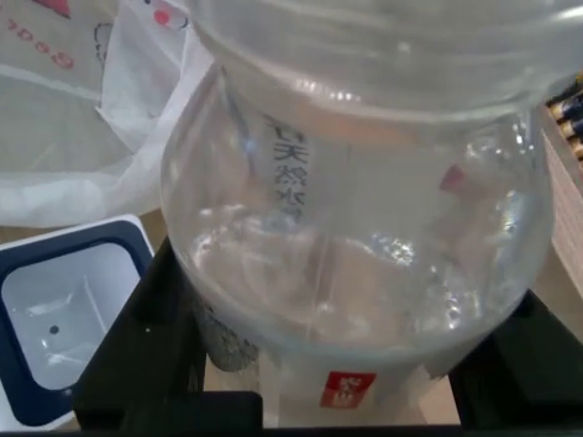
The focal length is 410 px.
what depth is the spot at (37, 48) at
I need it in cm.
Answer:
About 31.1 centimeters.
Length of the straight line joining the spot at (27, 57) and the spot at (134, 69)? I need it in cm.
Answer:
About 8.2 centimeters.
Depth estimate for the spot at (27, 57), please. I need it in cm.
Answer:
About 30.2 centimeters.
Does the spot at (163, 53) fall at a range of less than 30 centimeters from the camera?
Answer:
Nope.
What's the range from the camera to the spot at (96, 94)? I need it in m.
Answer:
About 0.332 meters.
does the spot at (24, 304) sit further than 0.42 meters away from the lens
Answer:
Nope.
